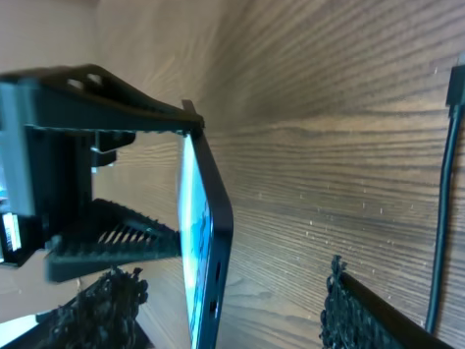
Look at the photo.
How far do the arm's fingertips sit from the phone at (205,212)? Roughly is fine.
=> About 3 cm from the phone at (205,212).
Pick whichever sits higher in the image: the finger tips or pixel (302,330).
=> The finger tips are higher in the image.
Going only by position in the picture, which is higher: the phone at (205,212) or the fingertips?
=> In the picture, the phone at (205,212) appears higher than the fingertips.
